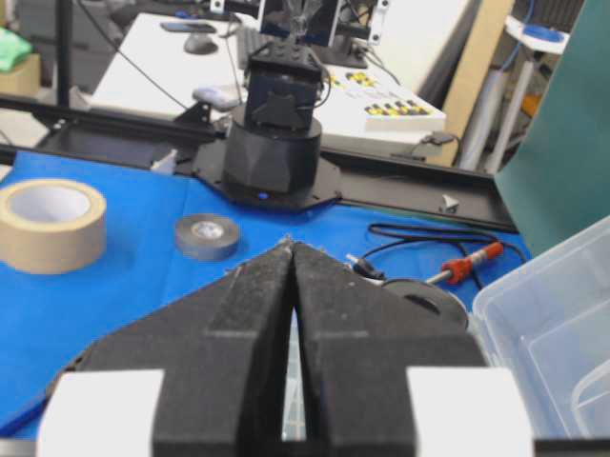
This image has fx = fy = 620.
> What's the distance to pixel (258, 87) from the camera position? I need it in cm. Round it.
It's about 68 centimeters away.
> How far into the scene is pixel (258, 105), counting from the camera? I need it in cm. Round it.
Roughly 69 centimeters from the viewpoint.
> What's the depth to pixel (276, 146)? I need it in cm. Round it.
It's about 71 centimeters away.
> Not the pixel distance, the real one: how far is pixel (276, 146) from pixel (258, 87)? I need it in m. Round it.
0.07 meters or so.
